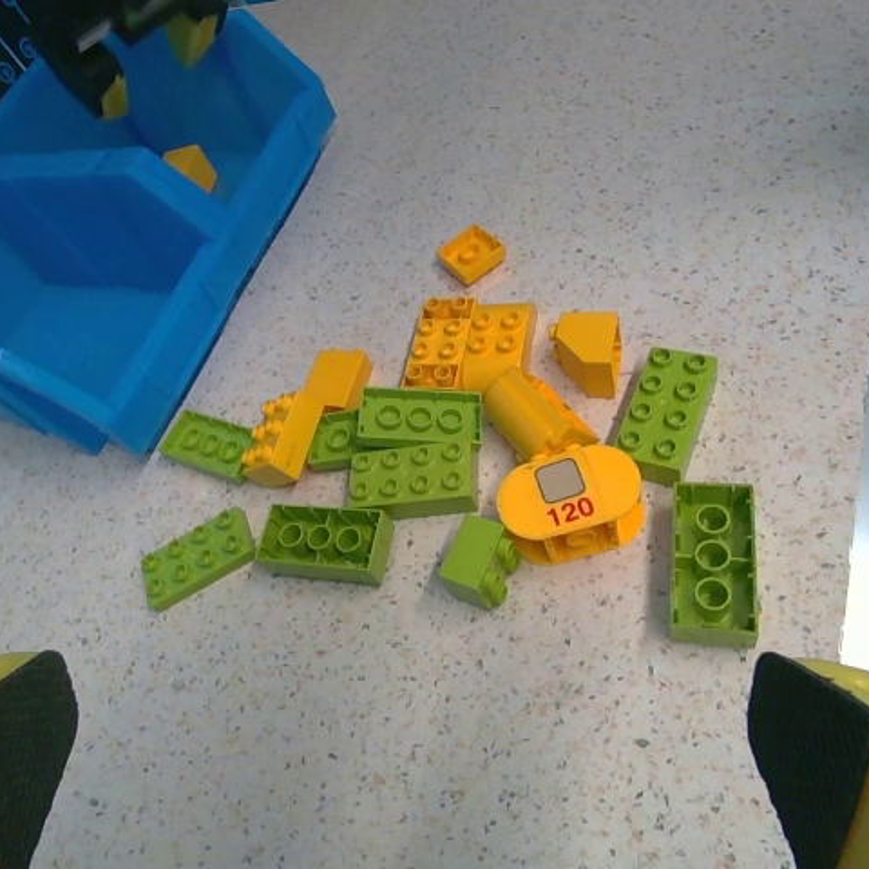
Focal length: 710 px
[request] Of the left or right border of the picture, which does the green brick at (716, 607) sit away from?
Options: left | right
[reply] left
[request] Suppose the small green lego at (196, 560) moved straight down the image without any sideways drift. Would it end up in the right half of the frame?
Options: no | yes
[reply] no
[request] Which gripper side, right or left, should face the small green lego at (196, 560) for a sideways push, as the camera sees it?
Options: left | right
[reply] left
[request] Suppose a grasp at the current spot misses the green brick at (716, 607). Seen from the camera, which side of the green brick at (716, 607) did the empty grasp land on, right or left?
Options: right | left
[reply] left
